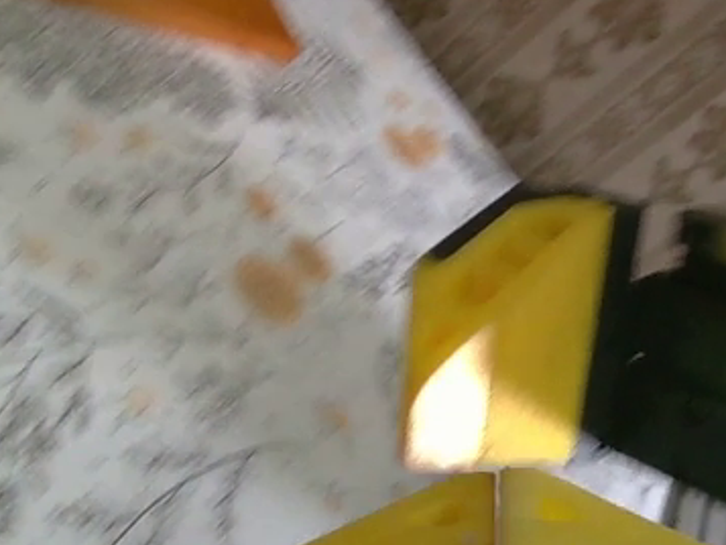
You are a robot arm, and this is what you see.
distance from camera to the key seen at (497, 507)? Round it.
Around 0.08 m.
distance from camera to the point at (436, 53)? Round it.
Around 0.74 m.
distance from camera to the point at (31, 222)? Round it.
Around 0.32 m.
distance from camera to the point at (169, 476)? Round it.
Around 0.29 m.
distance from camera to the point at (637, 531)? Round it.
Around 0.07 m.
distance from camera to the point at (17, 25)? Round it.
Around 0.37 m.
